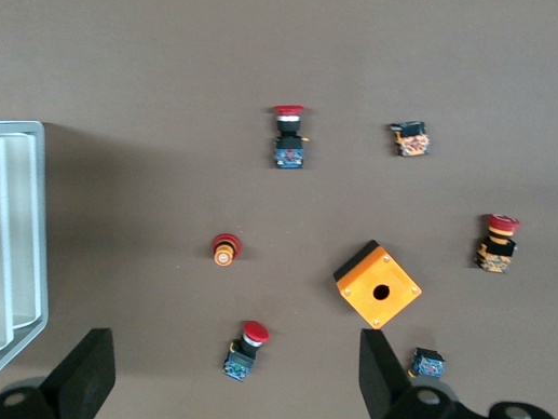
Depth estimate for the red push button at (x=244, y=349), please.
580 millimeters.
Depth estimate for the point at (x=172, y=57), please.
517 millimeters.
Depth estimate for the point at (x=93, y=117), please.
529 millimeters.
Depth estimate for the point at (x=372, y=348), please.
137 millimeters.
